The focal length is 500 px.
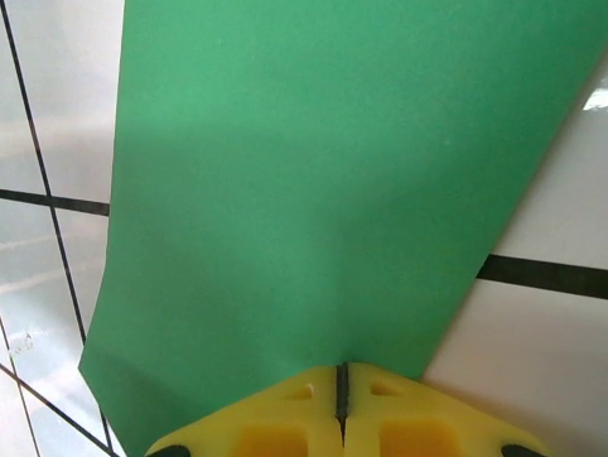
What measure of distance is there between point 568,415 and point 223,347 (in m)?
0.076

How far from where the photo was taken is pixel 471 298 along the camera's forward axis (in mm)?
73

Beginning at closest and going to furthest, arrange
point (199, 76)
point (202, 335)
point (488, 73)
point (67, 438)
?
point (488, 73), point (199, 76), point (202, 335), point (67, 438)

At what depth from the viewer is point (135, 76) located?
115 millimetres

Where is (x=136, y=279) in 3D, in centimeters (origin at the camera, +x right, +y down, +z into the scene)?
(-4.6, 1.4, 13.9)

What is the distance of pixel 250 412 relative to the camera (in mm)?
74

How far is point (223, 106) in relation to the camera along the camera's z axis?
0.097 metres

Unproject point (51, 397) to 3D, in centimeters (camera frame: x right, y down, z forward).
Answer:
(-11.4, 7.6, 23.4)

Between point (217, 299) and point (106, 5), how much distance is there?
73 millimetres

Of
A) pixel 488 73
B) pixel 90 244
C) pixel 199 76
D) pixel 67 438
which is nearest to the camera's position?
pixel 488 73

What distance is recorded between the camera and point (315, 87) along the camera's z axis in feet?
0.264

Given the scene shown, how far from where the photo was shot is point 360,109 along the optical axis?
7.6 cm

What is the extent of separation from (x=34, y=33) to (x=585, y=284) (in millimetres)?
155

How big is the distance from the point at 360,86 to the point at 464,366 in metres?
0.046

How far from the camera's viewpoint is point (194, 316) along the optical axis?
0.408 feet

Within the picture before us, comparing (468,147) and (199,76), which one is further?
(199,76)

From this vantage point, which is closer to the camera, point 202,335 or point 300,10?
point 300,10

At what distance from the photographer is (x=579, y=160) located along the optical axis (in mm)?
58

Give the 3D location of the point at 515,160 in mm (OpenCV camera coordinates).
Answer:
(27, -9, 63)

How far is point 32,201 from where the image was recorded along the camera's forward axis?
183mm

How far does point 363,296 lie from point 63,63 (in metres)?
0.109

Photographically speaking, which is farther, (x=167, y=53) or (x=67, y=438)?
(x=67, y=438)

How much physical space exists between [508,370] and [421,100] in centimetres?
4.1
